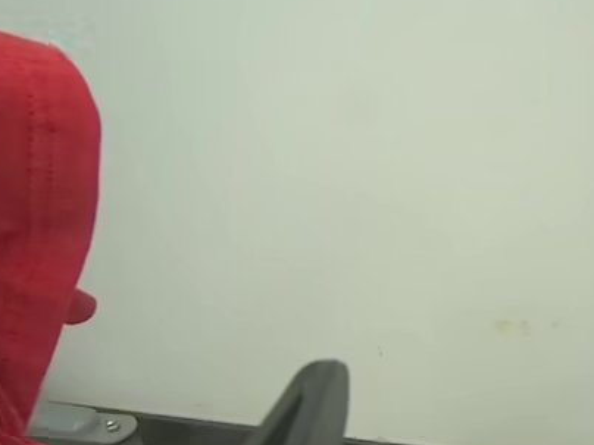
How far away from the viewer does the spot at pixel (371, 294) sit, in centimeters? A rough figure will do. 66
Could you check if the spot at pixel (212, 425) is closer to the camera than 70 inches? yes
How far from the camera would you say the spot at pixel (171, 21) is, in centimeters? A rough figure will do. 63
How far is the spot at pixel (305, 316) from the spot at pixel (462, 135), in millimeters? 249
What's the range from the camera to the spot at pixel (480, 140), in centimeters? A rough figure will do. 54
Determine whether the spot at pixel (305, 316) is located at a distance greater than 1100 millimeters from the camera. no
